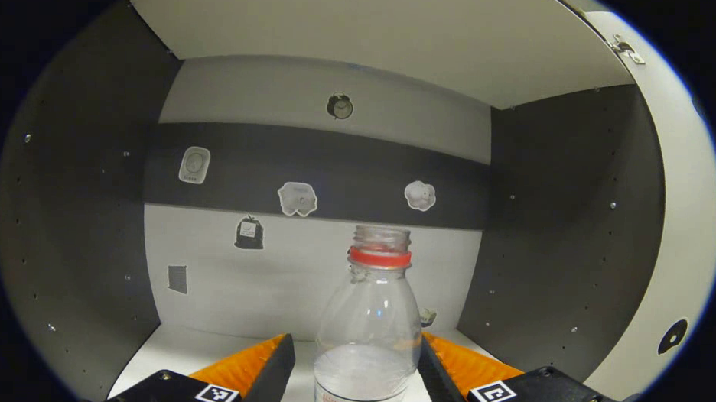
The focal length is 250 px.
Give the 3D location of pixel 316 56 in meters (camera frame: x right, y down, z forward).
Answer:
(-0.051, -0.211, 0.259)

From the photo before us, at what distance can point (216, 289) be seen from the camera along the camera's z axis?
25.6cm

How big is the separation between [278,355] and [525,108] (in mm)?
418

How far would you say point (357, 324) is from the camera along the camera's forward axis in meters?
0.107

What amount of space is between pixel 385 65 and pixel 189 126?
258 millimetres

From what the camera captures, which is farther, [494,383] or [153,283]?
[153,283]

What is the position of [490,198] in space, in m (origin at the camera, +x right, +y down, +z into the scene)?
(0.205, -0.008, 0.340)

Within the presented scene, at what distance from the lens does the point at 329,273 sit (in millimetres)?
290

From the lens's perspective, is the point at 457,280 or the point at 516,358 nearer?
the point at 516,358

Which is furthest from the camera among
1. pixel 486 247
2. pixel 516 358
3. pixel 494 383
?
pixel 486 247

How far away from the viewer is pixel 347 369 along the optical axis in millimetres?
99

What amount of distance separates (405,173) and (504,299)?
0.249 metres

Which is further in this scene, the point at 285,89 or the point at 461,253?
the point at 461,253

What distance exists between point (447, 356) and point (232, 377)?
0.112m

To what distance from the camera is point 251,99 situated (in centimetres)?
24.9

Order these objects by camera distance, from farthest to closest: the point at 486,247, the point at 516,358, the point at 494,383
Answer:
the point at 486,247, the point at 516,358, the point at 494,383

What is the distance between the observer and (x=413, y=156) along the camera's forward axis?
0.302 m

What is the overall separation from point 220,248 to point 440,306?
341mm

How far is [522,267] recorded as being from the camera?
10.27 inches

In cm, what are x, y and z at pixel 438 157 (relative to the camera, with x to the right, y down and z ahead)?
(10.7, -6.7, 31.0)

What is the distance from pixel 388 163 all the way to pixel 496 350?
0.347 meters

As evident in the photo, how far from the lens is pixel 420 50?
224 mm

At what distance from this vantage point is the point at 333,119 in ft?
0.903
